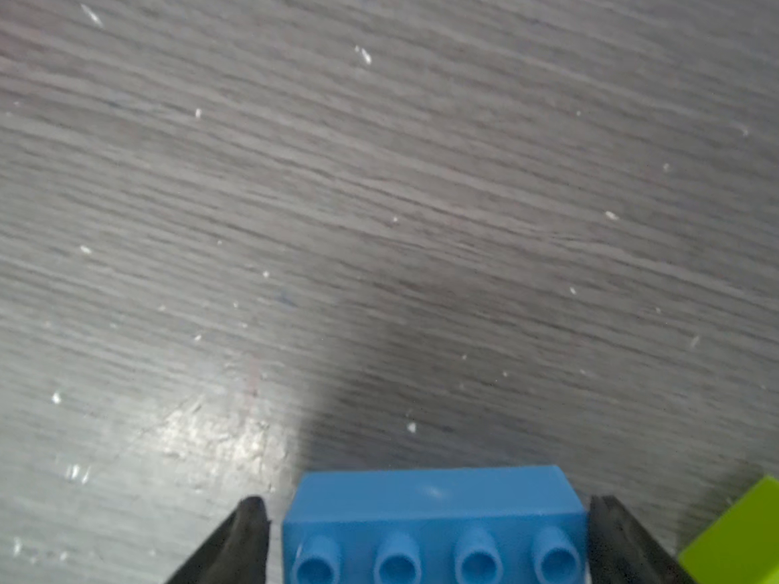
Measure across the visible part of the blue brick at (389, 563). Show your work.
True size ≈ 5.5 cm
Edge pixels: (284, 563), (585, 563)
Size in the image = 585 - 284 = 301 px
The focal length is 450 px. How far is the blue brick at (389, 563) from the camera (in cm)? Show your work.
Distance from the camera = focal length * true size / size in the image = 450 * 5.5 / 301 = 8.2 cm
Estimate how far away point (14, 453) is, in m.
0.104
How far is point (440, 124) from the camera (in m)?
0.104
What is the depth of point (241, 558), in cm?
8.0
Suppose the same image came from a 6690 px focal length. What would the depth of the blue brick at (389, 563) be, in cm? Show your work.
Distance from the camera = focal length * true size / size in the image = 6690 * 5.5 / 301 = 122.2 cm
